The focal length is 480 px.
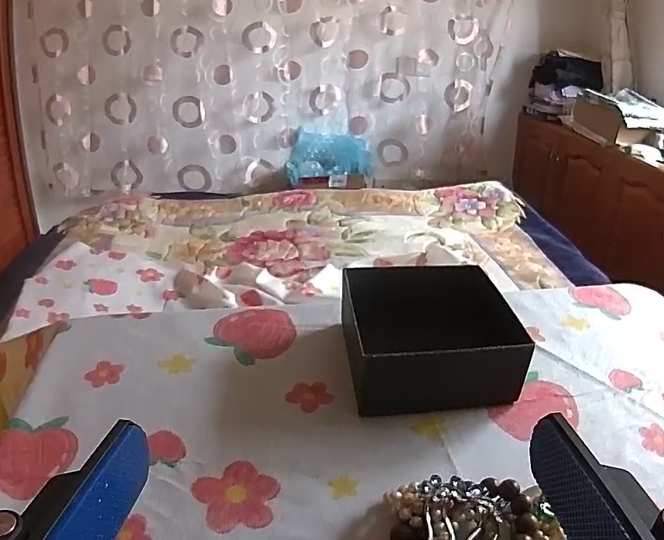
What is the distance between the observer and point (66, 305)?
83.7cm

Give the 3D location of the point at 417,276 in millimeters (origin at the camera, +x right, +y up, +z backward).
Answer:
(76, -6, -419)

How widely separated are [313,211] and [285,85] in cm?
89.7

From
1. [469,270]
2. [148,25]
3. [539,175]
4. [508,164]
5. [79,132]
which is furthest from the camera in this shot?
[508,164]

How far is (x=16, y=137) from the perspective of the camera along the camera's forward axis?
3.457 ft

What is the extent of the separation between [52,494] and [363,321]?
359 mm

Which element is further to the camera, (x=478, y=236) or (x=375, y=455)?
(x=478, y=236)

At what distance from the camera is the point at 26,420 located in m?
0.305

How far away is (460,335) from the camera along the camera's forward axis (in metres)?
0.399

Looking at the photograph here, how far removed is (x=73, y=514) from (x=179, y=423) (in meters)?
0.267

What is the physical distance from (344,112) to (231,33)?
0.636 meters

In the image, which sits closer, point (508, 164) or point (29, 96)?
point (29, 96)

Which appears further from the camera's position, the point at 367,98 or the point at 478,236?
the point at 367,98

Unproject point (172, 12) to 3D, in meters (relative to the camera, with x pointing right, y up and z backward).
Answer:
(-0.690, 1.116, -1.768)

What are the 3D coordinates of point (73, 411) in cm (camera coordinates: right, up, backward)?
(-20.2, -10.7, -32.0)

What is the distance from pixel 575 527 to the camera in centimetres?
7.8

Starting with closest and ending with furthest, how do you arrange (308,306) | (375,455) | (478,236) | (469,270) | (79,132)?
(375,455) → (469,270) → (308,306) → (478,236) → (79,132)

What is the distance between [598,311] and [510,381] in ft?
0.678

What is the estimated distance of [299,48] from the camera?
1.953 meters

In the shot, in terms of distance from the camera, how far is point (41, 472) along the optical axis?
0.263 metres

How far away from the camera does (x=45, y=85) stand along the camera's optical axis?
5.838 ft

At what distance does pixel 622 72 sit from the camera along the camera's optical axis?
5.824 ft

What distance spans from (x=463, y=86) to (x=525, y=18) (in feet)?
1.725
